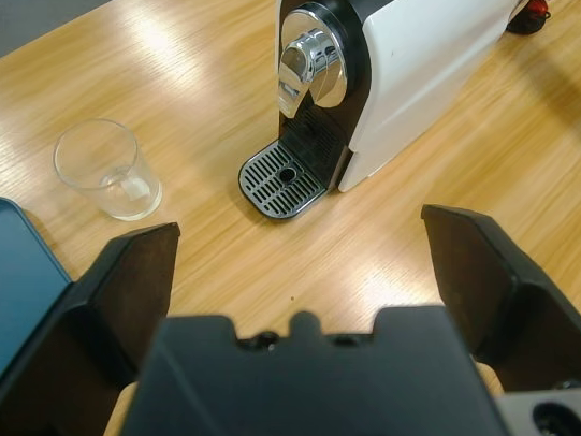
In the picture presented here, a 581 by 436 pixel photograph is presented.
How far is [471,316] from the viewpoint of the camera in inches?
3.41

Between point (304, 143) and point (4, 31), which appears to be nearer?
point (304, 143)

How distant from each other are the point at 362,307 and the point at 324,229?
0.098 m

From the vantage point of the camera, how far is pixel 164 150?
1.284 feet

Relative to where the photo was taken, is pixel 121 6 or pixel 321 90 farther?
pixel 121 6

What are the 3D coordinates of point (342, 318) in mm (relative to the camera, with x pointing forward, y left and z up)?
(337, -56, -109)

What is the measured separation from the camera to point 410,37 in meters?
0.209

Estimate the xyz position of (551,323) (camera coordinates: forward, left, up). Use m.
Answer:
(0.067, -0.057, -0.023)

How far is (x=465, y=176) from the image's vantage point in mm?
412

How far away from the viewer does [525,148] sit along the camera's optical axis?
43.5 centimetres

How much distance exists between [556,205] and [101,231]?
21.83 inches

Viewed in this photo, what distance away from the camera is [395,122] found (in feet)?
0.975

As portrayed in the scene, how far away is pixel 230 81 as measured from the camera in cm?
43.5

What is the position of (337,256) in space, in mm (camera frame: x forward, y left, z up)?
(362, -54, -44)

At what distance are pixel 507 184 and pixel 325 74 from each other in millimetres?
325

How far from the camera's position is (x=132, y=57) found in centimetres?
43.5

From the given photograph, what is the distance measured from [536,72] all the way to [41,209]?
68.7 cm

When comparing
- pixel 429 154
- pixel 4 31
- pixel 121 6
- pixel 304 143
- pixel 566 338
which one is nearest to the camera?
pixel 566 338

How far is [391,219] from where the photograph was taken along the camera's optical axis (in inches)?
15.08

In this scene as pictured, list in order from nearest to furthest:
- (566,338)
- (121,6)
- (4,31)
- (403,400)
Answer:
(403,400)
(566,338)
(121,6)
(4,31)

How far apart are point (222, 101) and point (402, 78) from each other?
258 millimetres

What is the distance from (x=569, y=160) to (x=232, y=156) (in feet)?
1.489

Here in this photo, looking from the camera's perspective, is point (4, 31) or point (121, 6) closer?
point (121, 6)
